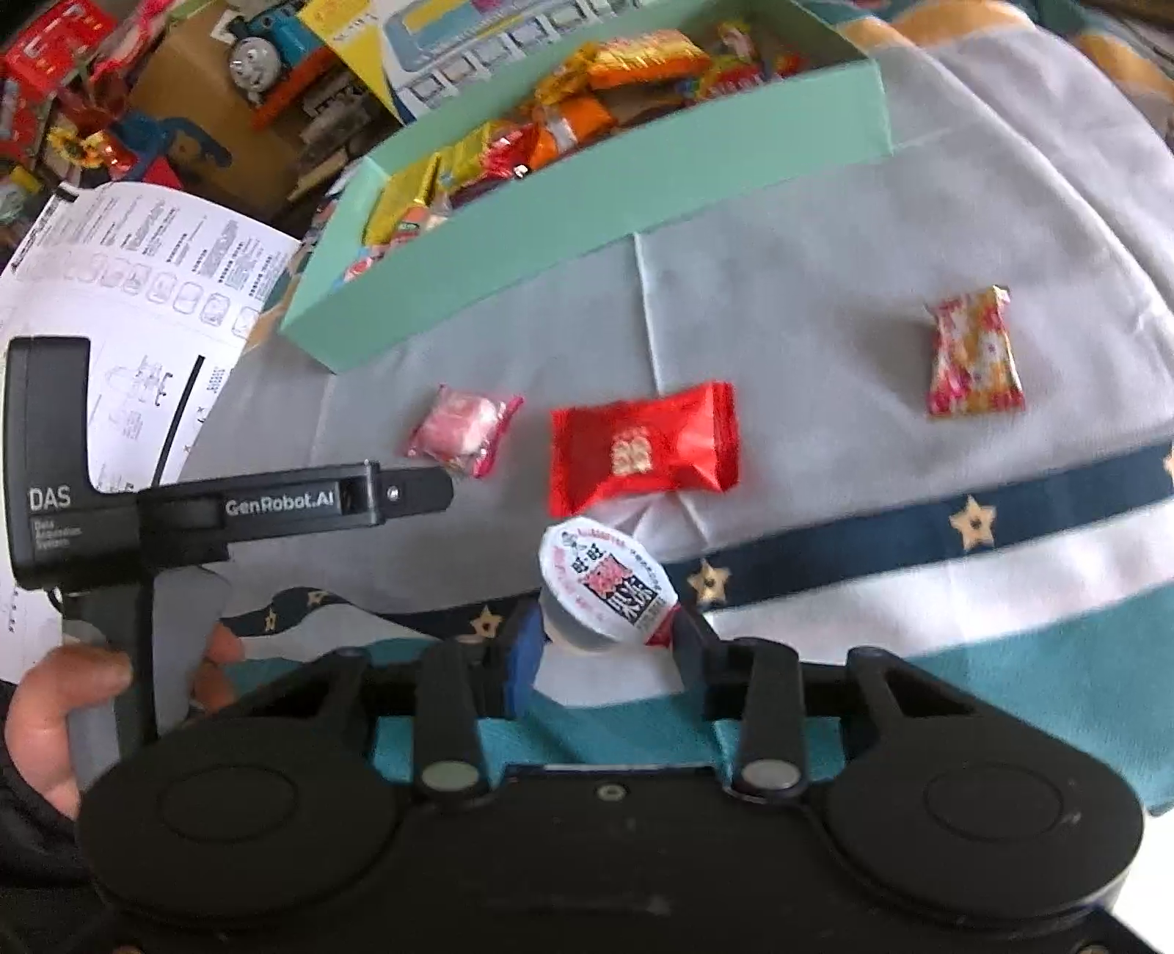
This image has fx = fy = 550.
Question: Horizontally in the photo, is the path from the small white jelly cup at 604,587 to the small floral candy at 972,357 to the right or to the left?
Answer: right

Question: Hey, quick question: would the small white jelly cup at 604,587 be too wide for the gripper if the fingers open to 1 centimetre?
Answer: yep

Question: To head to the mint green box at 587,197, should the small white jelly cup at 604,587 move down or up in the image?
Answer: up

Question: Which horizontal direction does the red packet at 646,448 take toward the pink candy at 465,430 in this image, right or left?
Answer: left

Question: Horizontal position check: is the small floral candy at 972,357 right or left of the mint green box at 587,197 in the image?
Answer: right

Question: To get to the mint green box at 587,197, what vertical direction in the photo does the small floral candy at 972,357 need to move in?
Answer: up

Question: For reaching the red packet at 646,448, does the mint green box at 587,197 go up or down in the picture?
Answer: down

